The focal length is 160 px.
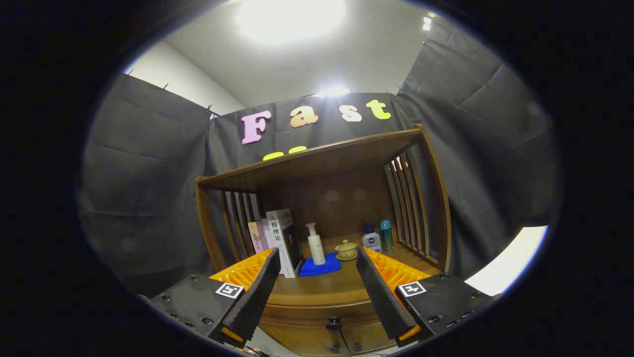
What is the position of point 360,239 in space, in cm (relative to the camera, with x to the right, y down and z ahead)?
(16.2, 25.2, 61.2)

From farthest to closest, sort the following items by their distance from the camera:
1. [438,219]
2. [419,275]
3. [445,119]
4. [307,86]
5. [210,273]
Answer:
[307,86]
[445,119]
[210,273]
[438,219]
[419,275]

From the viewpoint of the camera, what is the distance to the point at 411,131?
0.289m

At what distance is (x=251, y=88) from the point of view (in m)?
2.012

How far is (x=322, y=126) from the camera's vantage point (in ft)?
3.814

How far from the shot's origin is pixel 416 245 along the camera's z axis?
1.407ft

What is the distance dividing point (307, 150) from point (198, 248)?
3.040 ft

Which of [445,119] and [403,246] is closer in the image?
[403,246]

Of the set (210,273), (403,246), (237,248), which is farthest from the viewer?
(210,273)

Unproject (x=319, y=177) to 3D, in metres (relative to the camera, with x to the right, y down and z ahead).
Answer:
(-0.002, -0.032, 0.621)

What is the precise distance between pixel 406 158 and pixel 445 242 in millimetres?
283

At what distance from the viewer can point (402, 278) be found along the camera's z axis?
7.6cm

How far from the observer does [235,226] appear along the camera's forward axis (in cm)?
47.9

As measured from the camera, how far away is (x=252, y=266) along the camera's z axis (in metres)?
0.099

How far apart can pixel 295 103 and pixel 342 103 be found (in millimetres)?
392

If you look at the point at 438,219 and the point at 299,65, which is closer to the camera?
the point at 438,219

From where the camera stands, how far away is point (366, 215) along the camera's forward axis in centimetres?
62.6

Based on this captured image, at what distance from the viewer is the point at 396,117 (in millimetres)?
1171

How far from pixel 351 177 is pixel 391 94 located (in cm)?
124.3

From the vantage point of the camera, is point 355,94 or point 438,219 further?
point 355,94

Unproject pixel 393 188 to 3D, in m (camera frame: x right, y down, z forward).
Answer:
(0.285, 0.014, 0.593)

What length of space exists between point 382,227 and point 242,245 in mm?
476

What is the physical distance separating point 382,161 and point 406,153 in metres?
0.134
